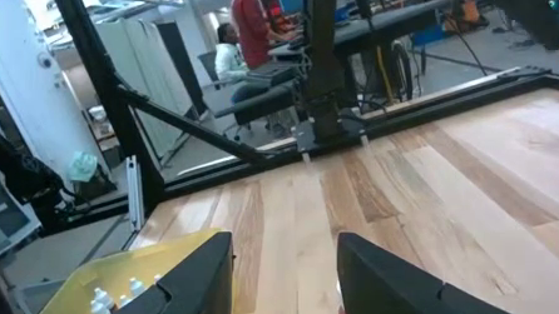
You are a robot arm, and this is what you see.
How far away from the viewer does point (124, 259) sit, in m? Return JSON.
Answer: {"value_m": 0.443}
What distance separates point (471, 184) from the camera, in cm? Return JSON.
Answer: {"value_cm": 49.4}
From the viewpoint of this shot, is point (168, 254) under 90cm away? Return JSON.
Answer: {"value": true}
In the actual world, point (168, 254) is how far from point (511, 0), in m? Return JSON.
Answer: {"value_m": 0.379}
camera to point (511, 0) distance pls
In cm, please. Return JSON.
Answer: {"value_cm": 27.5}
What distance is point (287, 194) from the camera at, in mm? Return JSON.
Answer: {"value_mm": 627}
